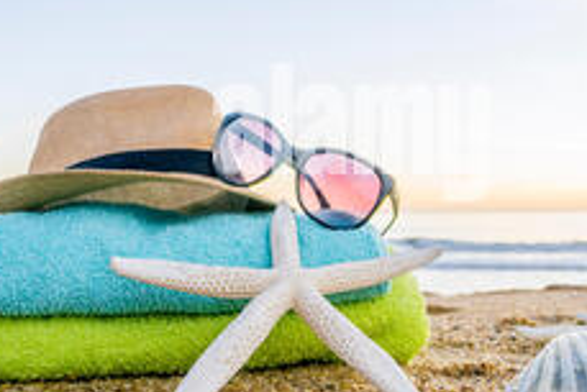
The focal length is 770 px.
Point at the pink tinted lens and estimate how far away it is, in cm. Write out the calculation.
Location: (337, 190)
Opposite edges: (298, 175), (375, 203)
Apparent span = √((375 - 298)² + (203 - 175)²) = 82 px
True span ≈ 5.8 cm
Depth = focal length × true span / apparent span = 770 × 5.8 / 82 = 54.5 cm
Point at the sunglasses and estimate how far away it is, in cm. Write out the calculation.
Location: (316, 172)
Opposite edges: (219, 137), (396, 211)
Apparent span = √((396 - 219)² + (211 - 137)²) = 192 px
True span ≈ 13.6 cm
Depth = focal length × true span / apparent span = 770 × 13.6 / 192 = 54.5 cm
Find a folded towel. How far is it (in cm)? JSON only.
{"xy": [73, 262], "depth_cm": 48.0}
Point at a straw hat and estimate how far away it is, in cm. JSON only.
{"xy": [124, 157], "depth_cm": 54.7}
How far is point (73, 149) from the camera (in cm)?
56.8
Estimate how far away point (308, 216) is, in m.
0.532
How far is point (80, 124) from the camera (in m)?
0.571
